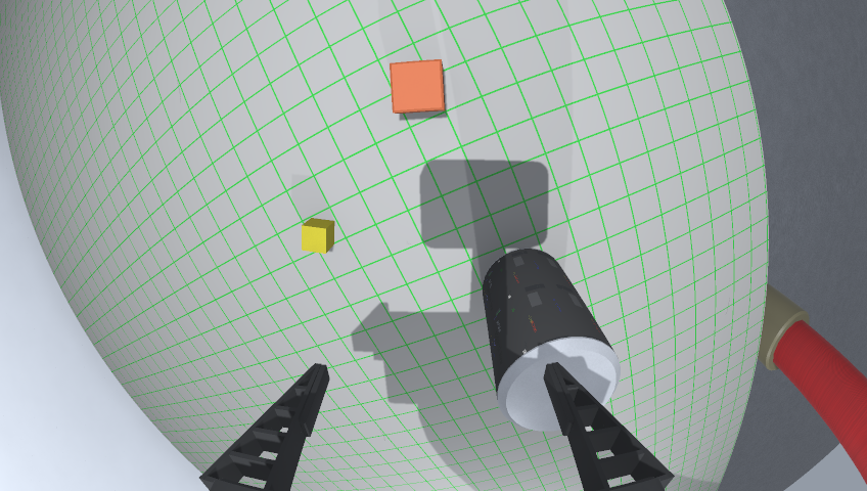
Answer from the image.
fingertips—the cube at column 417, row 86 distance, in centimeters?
15.8 cm
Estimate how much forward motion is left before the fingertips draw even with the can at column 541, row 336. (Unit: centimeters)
3.1 cm
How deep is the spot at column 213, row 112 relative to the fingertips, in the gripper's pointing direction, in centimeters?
15.6 cm
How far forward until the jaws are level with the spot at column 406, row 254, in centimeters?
14.6 cm
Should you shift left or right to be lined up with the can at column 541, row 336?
right
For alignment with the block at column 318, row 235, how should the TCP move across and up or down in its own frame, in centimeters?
8.5 cm left / 0.7 cm up
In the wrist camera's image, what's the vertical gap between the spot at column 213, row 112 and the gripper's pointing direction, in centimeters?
10.6 cm up
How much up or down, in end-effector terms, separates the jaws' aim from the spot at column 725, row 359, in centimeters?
14.2 cm down
